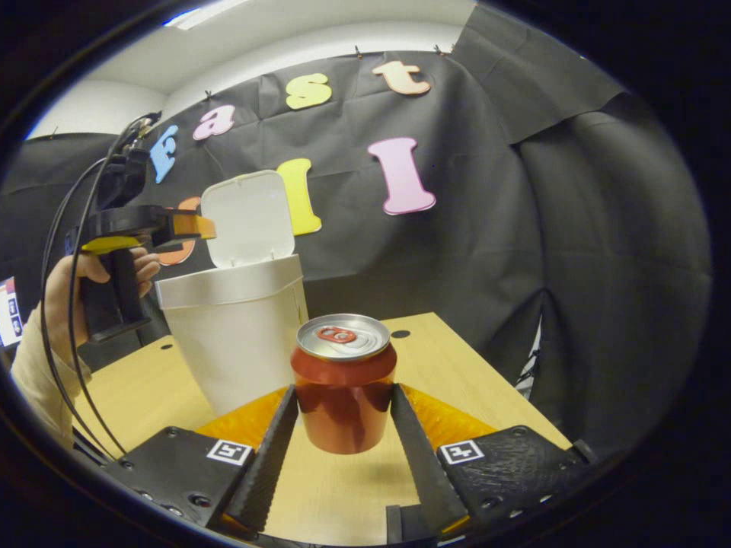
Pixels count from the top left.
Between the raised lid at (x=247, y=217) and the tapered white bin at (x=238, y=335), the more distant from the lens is the raised lid.
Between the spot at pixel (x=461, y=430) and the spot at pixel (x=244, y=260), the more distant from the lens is the spot at pixel (x=244, y=260).
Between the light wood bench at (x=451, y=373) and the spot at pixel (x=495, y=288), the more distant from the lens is the spot at pixel (x=495, y=288).
